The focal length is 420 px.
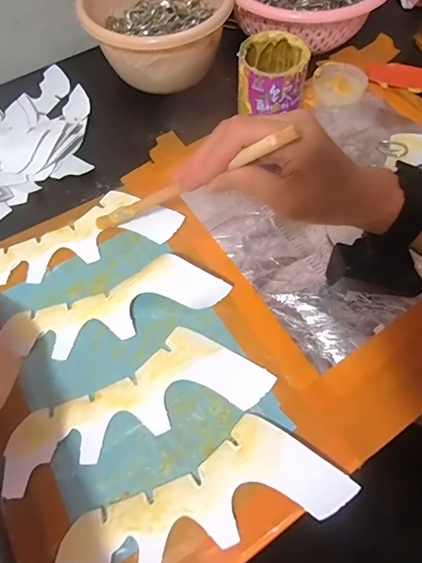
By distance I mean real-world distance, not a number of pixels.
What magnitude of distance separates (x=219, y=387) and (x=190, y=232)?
152 mm

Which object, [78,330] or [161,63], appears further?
[161,63]

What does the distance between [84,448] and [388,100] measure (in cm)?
49.5

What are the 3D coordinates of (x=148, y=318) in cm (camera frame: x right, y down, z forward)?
(-5.7, 3.2, 38.7)

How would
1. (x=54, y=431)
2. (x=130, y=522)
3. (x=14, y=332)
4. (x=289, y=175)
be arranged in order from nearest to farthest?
(x=289, y=175), (x=130, y=522), (x=54, y=431), (x=14, y=332)

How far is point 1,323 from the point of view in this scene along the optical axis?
38.8 centimetres

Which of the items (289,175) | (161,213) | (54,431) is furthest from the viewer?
(161,213)

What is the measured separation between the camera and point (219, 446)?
34.0 centimetres

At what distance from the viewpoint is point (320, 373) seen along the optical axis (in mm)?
363

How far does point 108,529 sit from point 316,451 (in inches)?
6.28

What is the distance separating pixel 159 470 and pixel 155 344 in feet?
0.321

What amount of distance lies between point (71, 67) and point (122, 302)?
354mm

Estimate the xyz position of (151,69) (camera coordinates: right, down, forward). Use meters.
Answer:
(-0.068, -0.242, 0.452)

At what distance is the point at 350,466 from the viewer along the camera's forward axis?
334mm

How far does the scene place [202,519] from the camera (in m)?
0.314

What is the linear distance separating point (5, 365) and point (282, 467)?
0.217m

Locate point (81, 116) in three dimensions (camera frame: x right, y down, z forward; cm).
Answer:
(-15.7, -20.0, 48.8)

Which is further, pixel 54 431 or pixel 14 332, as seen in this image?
pixel 14 332

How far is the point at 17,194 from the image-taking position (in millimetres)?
449

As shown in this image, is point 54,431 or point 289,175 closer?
point 289,175

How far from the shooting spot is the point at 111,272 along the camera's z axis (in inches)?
16.16

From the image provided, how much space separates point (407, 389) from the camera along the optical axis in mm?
361

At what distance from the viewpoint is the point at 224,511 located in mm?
316
